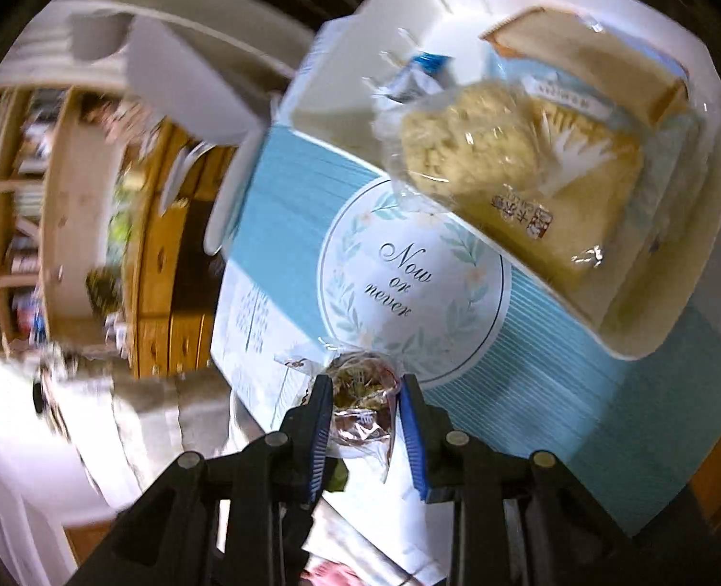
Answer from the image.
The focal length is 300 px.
(1) Guess how far the point at (500, 293) is from the lens.
Solution: about 203 mm
(2) Give the depth of the point at (511, 311) relative to the camera.
Solution: about 198 mm
(3) Quick one: how much further out is the point at (221, 171) than the point at (313, 118)?
Solution: about 682 mm
(4) Can you see whether the point at (132, 349) or the point at (237, 329) is farther from the camera?
Solution: the point at (132, 349)
(5) i need the depth for the point at (277, 320)
Solution: about 368 mm
